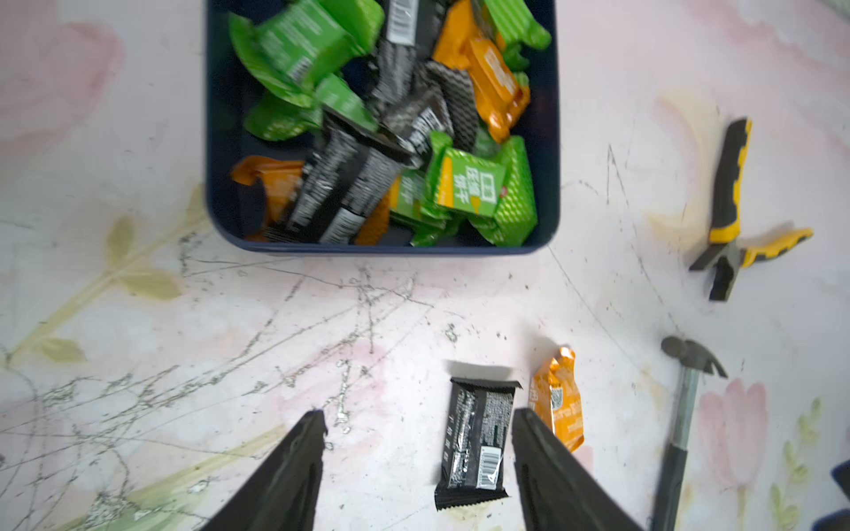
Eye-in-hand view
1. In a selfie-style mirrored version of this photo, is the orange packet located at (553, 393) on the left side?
Yes.
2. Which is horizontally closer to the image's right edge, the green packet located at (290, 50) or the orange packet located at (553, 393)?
The orange packet.
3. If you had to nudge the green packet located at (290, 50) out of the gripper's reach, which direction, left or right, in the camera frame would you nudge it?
Left.
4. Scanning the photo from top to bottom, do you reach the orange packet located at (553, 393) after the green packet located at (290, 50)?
Yes.
